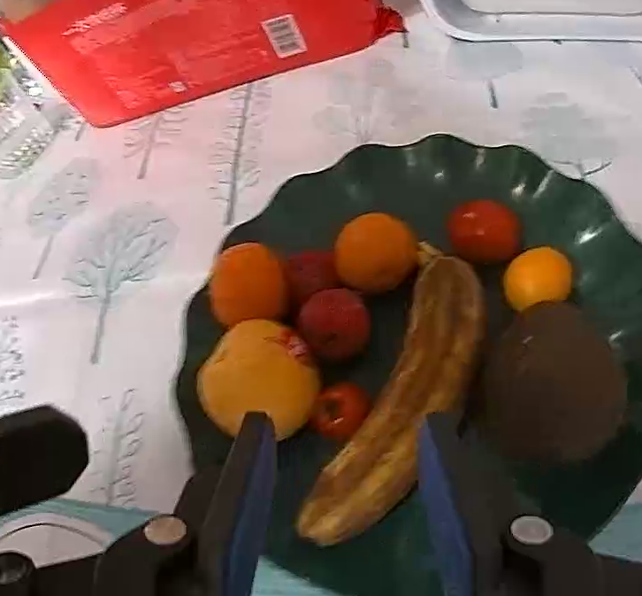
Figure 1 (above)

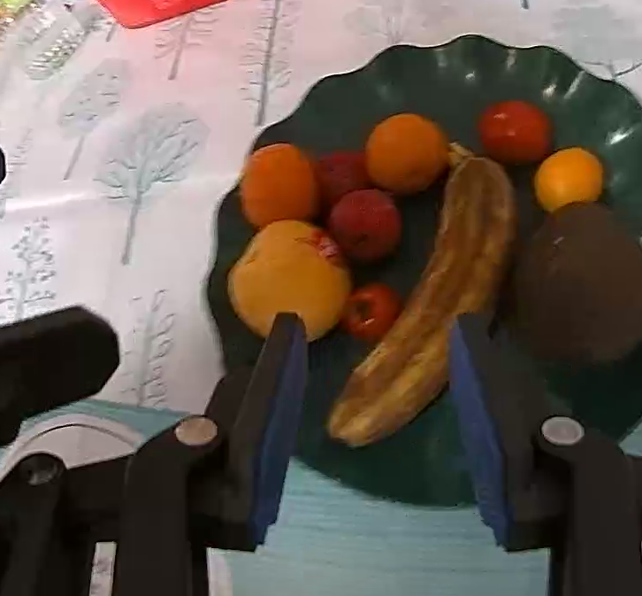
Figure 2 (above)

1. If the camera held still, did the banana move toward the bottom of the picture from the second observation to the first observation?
yes
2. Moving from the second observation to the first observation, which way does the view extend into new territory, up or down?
up
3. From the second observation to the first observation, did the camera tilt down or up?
up
